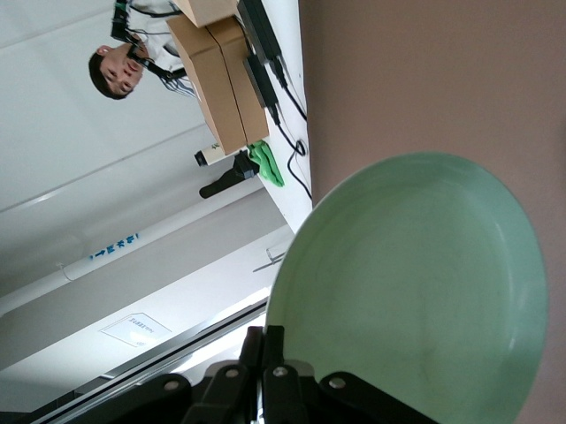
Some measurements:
### camera to the surface at (278, 388) longer than camera to the surface at (345, 201)? Reply YES or NO.
NO

### The surface at (530, 19) or the surface at (286, 357): which one is farther away from the camera?
The surface at (530, 19)

### Looking at this photo, what's the depth of the surface at (518, 357)?
17.0 centimeters

### I need to know which is nearer the camera, the surface at (80, 353) or the surface at (504, 292).
The surface at (504, 292)

